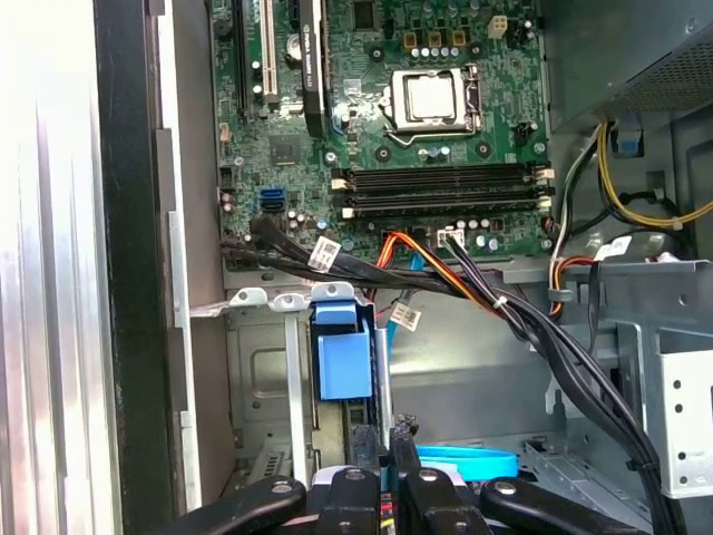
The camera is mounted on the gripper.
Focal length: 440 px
Quick one: depth of the surface at (16, 191) (inches)?
Answer: Estimated at 13.0 inches.
How far does the camera sit from the surface at (174, 441) (inches)?
Answer: 6.5 inches.
By what amount is the surface at (593, 176) deeper than the surface at (372, 425) (inches)?
Answer: It's 5.9 inches deeper.
